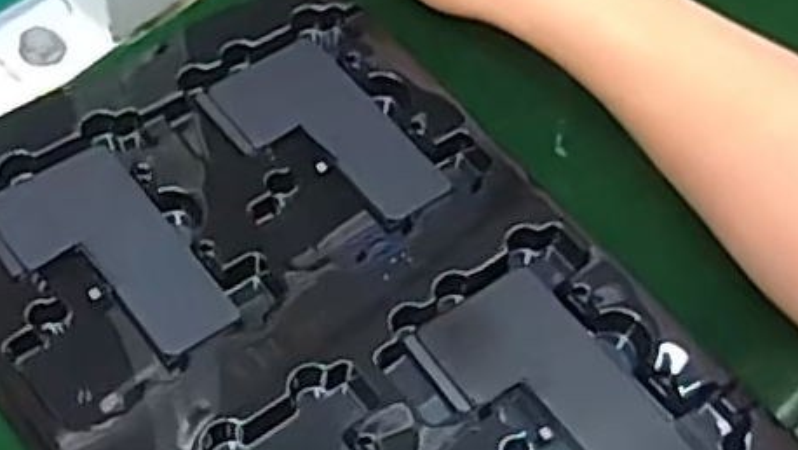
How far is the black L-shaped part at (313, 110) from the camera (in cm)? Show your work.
Edges: (251, 64), (402, 223)
True size ≈ 8.9 cm
Apparent size = √((402 - 251)² + (223 - 64)²) = 219 px
Focal length ≈ 990 px
Depth = focal length × true size / apparent size = 990 × 8.9 / 219 = 40.2 cm
